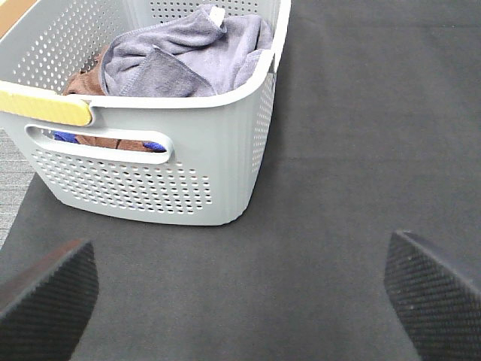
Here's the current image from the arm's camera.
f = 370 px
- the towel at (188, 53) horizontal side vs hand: Left
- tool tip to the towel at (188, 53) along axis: 42.5 centimeters
